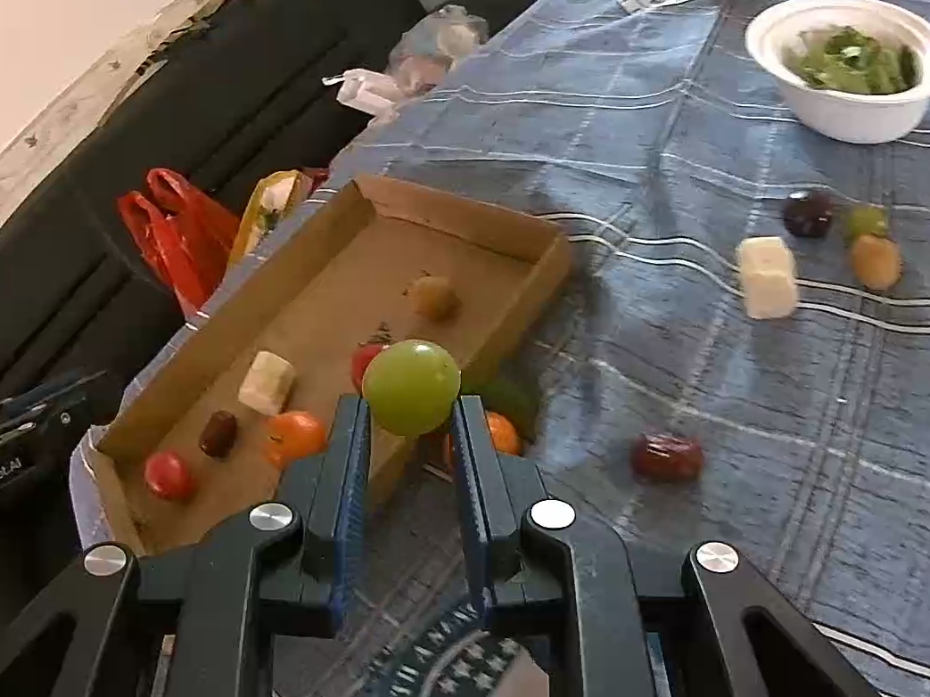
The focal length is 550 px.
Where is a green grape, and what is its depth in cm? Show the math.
Position in the image: (410, 387)
Edge pixels: (390, 342), (433, 431)
Apparent size = √((433 − 390)² + (431 − 342)²) = 99 px
Physical size ≈ 2.3 cm
Depth = focal length × physical size ÷ apparent size = 550 × 2.3 ÷ 99 = 12.8 cm
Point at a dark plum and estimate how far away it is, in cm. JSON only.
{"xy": [806, 213], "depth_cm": 22.9}
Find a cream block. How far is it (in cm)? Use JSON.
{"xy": [766, 276], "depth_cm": 21.1}
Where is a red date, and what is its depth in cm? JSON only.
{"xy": [666, 455], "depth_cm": 19.5}
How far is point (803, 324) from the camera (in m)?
0.209
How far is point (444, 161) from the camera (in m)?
0.445
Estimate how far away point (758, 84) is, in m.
0.332
